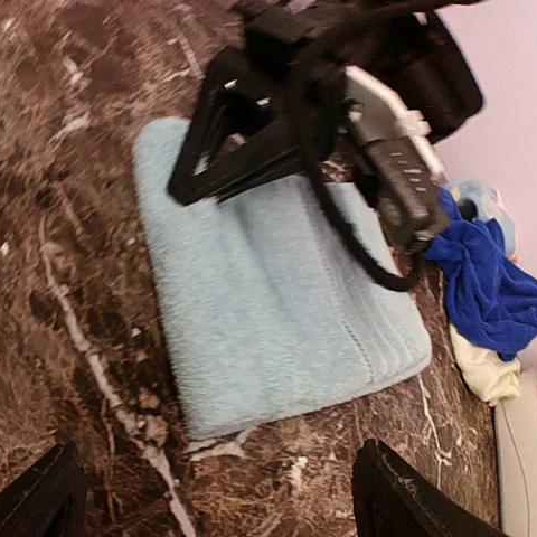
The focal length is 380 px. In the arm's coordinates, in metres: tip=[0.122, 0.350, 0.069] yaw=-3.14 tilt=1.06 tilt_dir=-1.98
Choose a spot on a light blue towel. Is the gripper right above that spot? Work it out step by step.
Light blue towel: pixel (279, 329)
Where the gripper would land: (123, 455)
Error right in the picture ≈ 0.067 m
Error up in the picture ≈ 0.063 m
Picture right, in the arm's axes = (cos(yaw), sin(yaw)) = (cos(-3.14), sin(-3.14)) = (-1.000, -0.002)
Picture up, in the arm's axes = (-sin(yaw), cos(yaw)) = (0.002, -1.000)
Move = error right · picture right + error up · picture up = 0.067 · (-1.000, -0.002) + 0.063 · (0.002, -1.000) = (-0.067, -0.063) m
Target = tip + move = (0.122, 0.350) + (-0.067, -0.063) = (0.055, 0.287) m
Distance to move = √((-0.067)² + (-0.063)²) = 0.092 m
Lined up (within 0.02 m)? 0.092 ≥ 0.02, so no
